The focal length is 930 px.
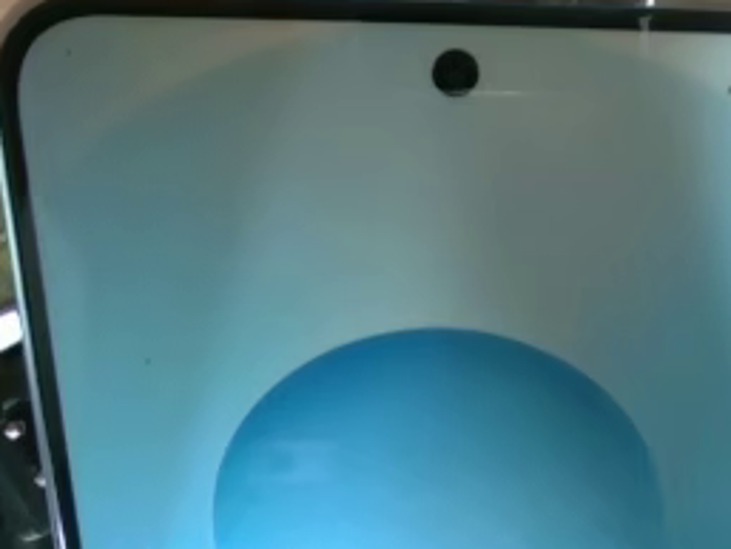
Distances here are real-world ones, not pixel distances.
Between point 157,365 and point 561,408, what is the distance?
33 mm

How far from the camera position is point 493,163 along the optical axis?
0.069 metres

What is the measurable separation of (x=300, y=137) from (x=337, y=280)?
0.037ft

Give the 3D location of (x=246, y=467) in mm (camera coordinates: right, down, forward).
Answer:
(-10, 16, 78)

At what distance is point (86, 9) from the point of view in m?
0.069

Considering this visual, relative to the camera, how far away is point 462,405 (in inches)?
2.97

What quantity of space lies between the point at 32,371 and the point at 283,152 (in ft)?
0.092

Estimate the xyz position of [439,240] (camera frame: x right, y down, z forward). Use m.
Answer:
(0.006, -0.003, 0.071)

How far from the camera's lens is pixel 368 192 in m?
0.071

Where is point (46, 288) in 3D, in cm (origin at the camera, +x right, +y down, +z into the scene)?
(-2.5, 0.1, 7.5)

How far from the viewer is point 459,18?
6.7 cm

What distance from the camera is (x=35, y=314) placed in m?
0.075

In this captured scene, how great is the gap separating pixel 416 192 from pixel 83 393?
0.106ft

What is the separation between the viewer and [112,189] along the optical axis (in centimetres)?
7.2

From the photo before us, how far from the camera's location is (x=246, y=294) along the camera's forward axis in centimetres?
7.4

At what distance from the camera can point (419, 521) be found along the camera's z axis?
7.9 cm
